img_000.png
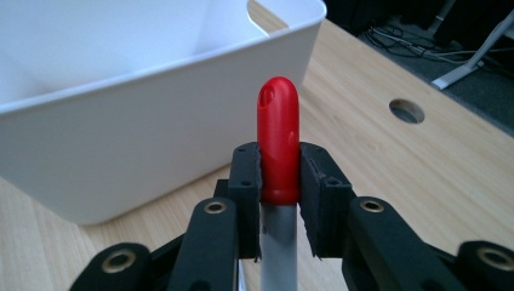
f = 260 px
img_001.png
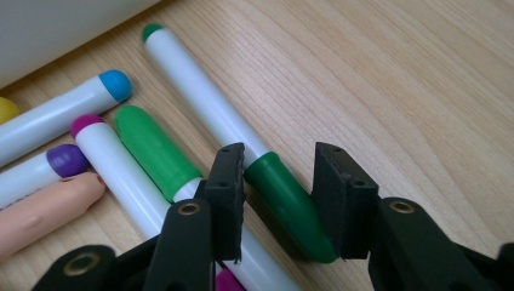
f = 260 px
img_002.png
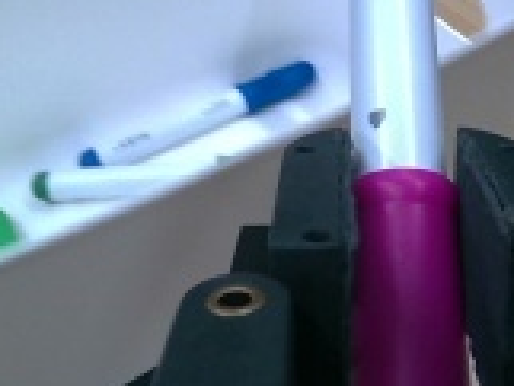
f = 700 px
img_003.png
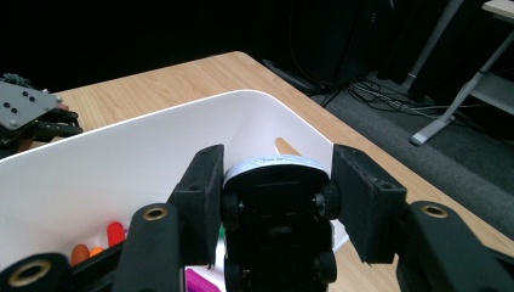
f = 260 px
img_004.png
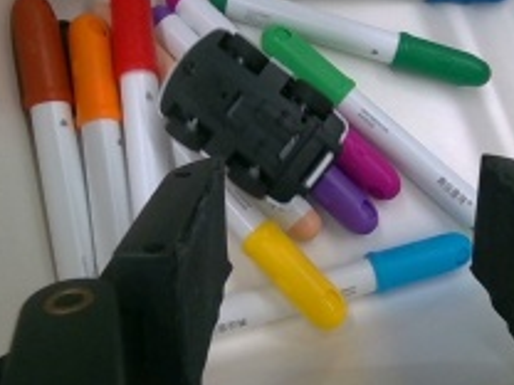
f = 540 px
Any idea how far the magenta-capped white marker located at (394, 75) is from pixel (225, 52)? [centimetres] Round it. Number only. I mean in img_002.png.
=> 28
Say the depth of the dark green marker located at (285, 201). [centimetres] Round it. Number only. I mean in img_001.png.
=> 10
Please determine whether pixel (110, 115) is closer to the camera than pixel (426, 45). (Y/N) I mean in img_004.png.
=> Y
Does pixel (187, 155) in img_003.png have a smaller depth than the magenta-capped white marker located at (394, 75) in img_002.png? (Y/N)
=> N
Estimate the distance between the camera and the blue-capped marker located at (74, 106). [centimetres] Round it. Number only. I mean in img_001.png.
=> 12
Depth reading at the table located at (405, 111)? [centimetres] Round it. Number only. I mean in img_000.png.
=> 38
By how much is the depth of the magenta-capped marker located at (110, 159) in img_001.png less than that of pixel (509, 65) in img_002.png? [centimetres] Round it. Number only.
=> 10
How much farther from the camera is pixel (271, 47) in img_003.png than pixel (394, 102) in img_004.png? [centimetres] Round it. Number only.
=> 143
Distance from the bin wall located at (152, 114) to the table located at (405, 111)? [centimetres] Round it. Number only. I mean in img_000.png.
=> 36
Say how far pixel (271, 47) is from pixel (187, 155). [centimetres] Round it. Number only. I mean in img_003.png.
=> 153
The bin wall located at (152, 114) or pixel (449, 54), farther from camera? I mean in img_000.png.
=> pixel (449, 54)
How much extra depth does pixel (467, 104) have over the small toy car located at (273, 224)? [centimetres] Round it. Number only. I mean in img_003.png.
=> 163
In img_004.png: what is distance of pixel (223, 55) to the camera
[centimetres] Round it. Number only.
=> 20
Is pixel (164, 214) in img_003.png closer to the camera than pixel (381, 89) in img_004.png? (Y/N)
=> Y
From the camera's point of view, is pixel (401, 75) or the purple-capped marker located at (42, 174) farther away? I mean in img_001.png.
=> pixel (401, 75)
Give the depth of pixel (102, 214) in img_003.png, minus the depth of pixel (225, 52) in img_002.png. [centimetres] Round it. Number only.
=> -11
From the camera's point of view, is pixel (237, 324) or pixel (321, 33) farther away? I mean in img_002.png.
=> pixel (321, 33)
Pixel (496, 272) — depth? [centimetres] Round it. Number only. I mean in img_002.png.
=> 8
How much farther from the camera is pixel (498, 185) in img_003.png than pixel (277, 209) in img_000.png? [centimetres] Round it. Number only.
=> 130
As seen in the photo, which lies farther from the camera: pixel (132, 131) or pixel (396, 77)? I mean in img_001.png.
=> pixel (396, 77)
